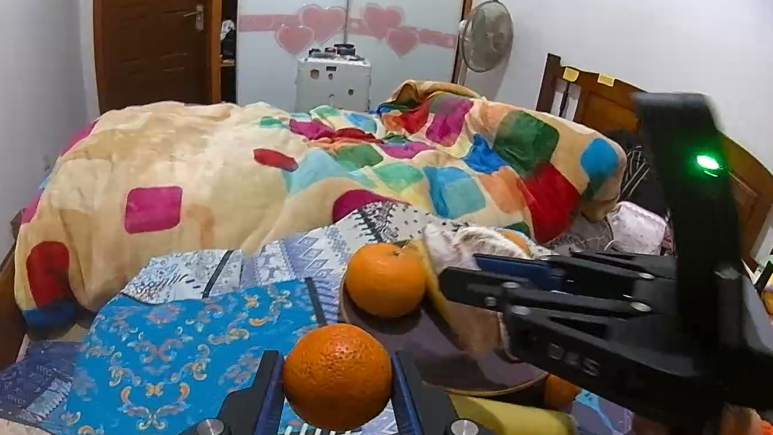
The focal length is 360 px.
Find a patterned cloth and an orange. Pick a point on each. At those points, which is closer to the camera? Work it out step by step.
Patterned cloth: at (161, 177), depth: about 51.2 cm
Orange: at (336, 371), depth: about 10.4 cm
Compare the depths: 10.4 < 51.2
Closer to the camera: orange
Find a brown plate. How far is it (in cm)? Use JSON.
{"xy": [420, 332], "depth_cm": 27.2}
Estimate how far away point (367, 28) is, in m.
1.725
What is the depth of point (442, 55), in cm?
190.4
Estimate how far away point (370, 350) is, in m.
0.111
